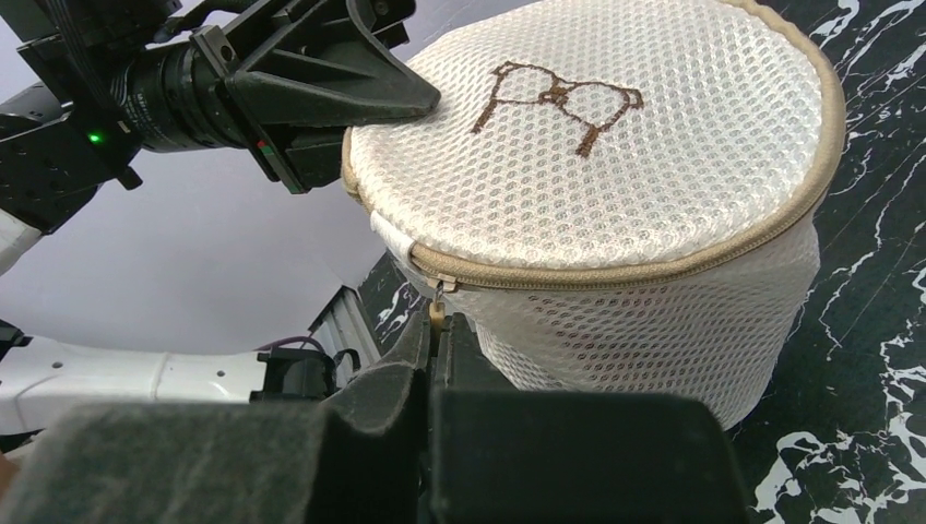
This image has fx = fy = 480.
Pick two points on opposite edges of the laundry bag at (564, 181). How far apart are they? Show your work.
Actual span ≈ 15.3 cm
Endpoints: (344, 141), (813, 227)
Apparent span = √((813 - 344)² + (227 - 141)²) = 477 px
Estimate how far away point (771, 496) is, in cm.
26.1
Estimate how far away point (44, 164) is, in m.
0.238
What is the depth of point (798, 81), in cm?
14.4
